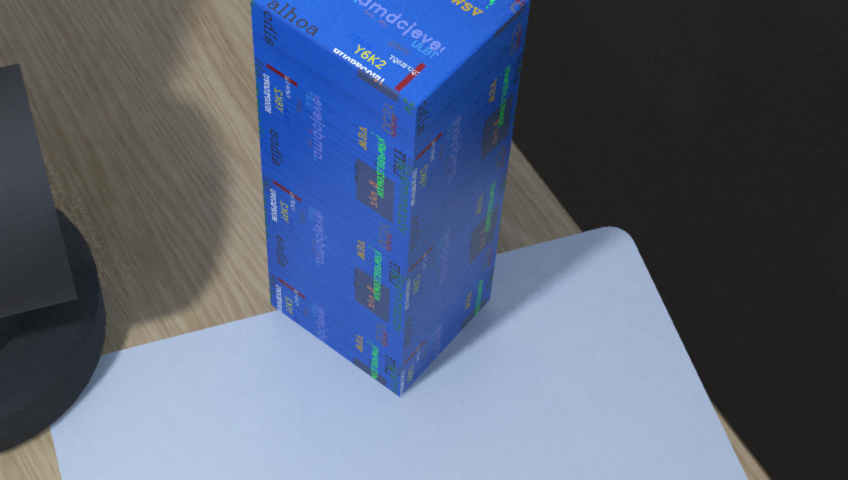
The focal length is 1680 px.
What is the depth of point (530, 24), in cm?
140.0
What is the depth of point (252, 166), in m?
0.828
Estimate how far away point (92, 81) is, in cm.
85.4
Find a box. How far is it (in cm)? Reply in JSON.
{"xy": [385, 167], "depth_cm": 62.7}
